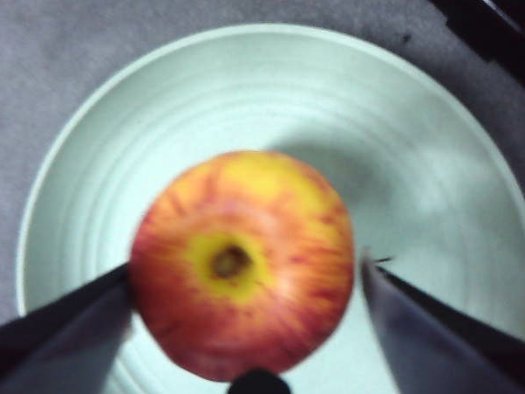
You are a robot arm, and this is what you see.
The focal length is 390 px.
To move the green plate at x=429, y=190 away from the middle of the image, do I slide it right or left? Right.
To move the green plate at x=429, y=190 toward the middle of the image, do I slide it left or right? Left.
